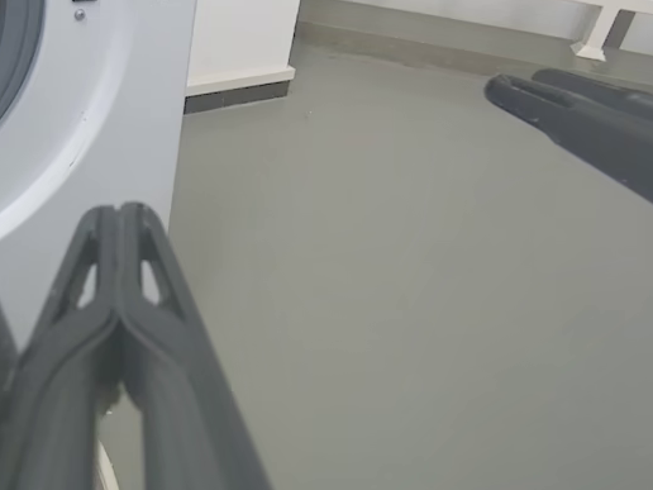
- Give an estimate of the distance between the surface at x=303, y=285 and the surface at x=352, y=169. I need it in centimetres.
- Roughly 36.1 cm in a straight line.
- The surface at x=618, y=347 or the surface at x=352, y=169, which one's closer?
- Pretty sure it's the surface at x=618, y=347.
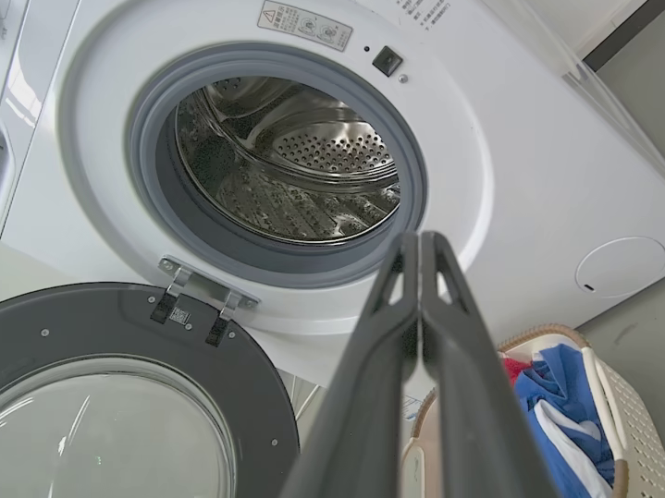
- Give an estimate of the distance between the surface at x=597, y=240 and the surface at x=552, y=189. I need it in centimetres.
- Roughly 10.4 cm in a straight line.
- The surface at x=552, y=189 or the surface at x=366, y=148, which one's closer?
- Pretty sure it's the surface at x=552, y=189.
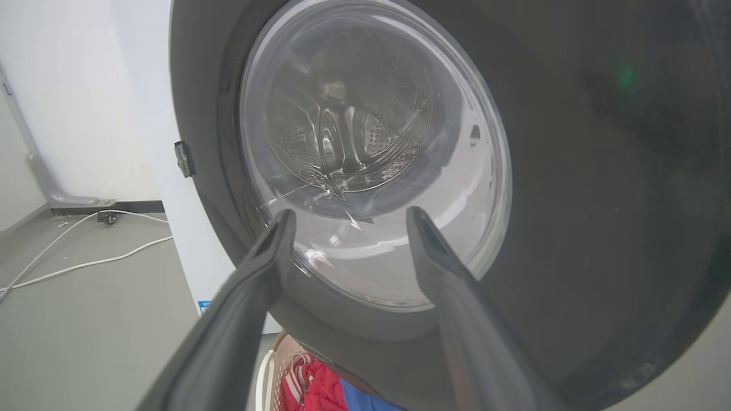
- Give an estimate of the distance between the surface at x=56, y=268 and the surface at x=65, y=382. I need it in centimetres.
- Roughly 44.0 cm in a straight line.
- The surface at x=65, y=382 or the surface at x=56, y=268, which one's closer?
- Pretty sure it's the surface at x=65, y=382.
